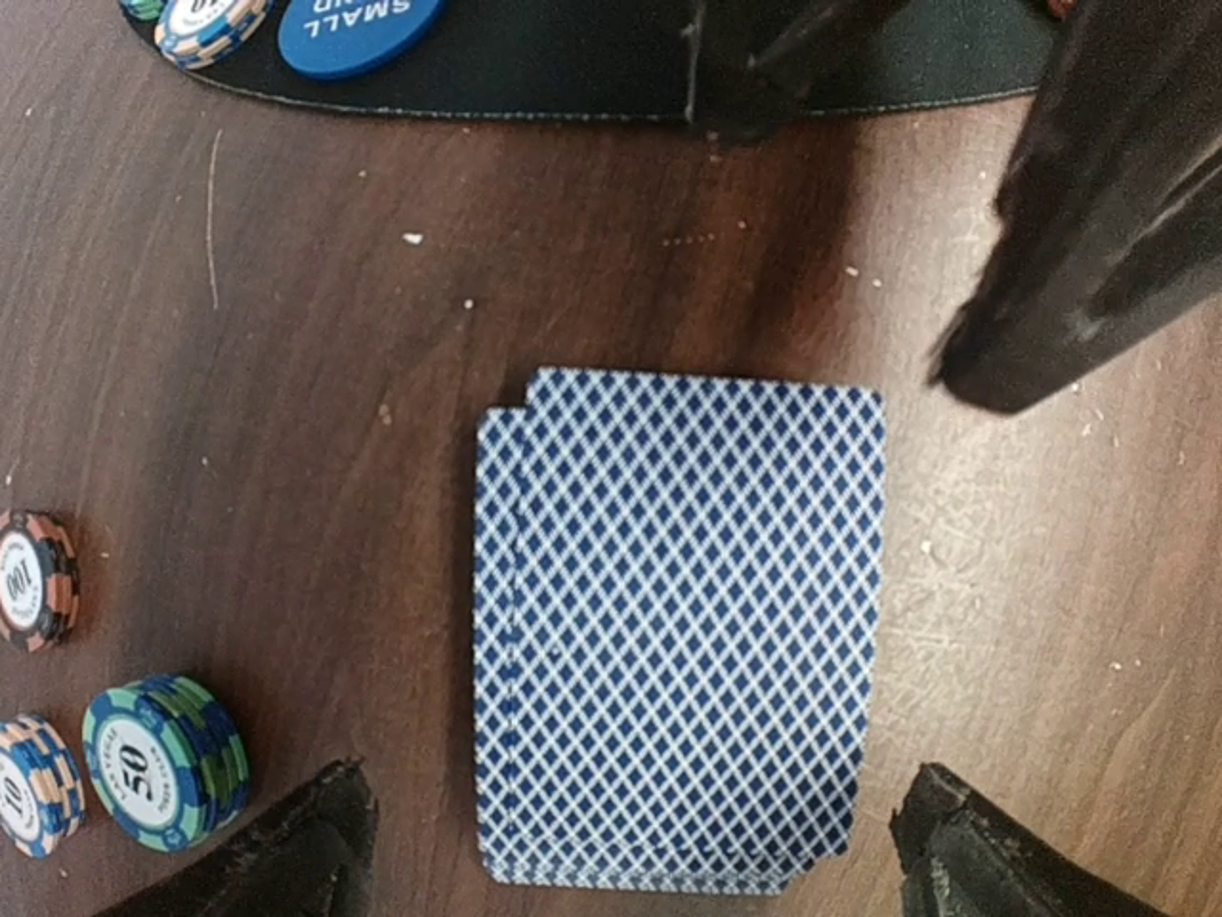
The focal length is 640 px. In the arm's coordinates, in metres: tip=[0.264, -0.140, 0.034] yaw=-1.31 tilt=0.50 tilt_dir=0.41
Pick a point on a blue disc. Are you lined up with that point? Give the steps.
Blue disc: pixel (333, 39)
Where the gripper would land: (640, 782)
Offset right in the picture ≈ -0.079 m
Offset up in the picture ≈ 0.167 m
Picture right, in the arm's axes = (cos(yaw), sin(yaw)) = (cos(-1.31), sin(-1.31)) = (0.258, -0.966)
Picture up, in the arm's axes = (-sin(yaw), cos(yaw)) = (0.966, 0.258)
Move = offset right × picture right + offset up × picture up = -0.079 × (0.258, -0.966) + 0.167 × (0.966, 0.258) = (0.141, 0.119) m
Goal = tip + move = (0.264, -0.140) + (0.141, 0.119) = (0.405, -0.021) m
Length of the move = √(0.141² + 0.119²) = 0.185 m
Lined up (within 0.02 m)? 0.185 ≥ 0.02, so no
